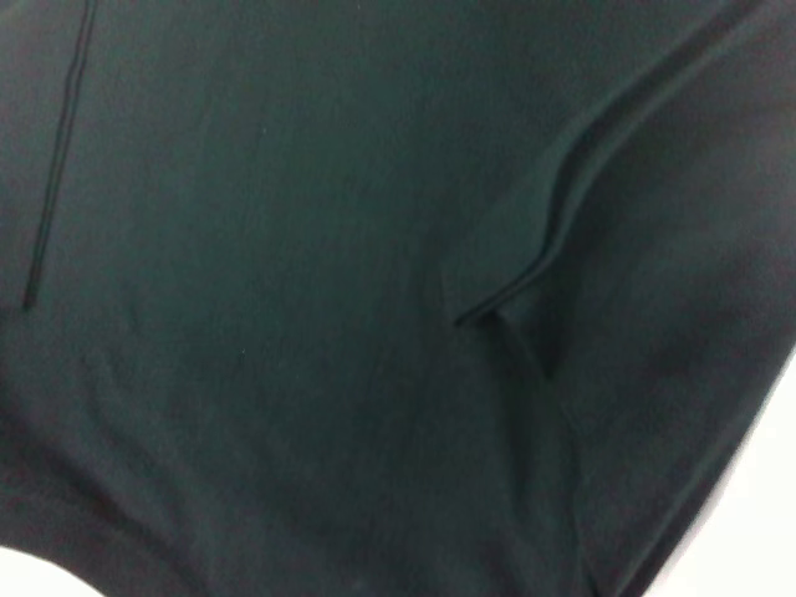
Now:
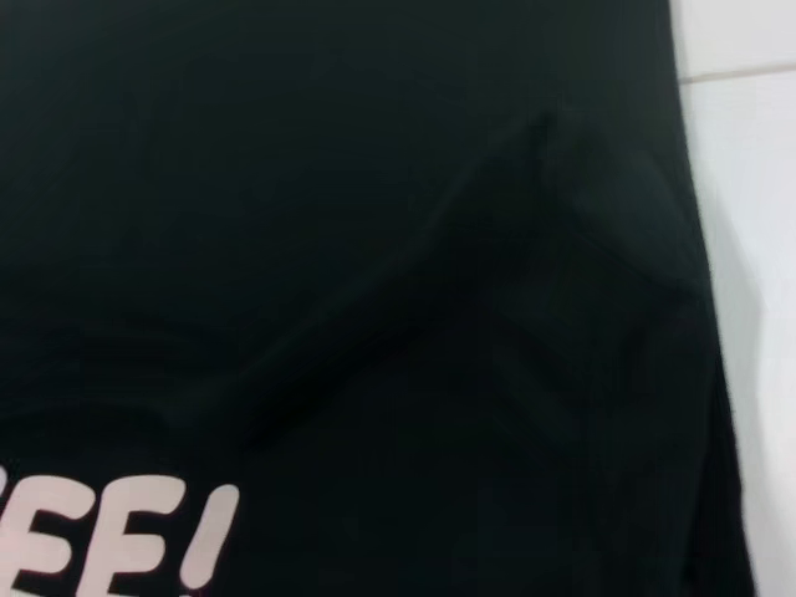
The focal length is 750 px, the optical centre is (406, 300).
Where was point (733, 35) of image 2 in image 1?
out of view
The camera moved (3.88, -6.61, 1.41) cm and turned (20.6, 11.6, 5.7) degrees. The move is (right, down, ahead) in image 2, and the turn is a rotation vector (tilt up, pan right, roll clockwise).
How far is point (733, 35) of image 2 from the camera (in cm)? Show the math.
Same point in image 1: out of view, so can't triangulate
Depth by eye ≈ 29.6 cm
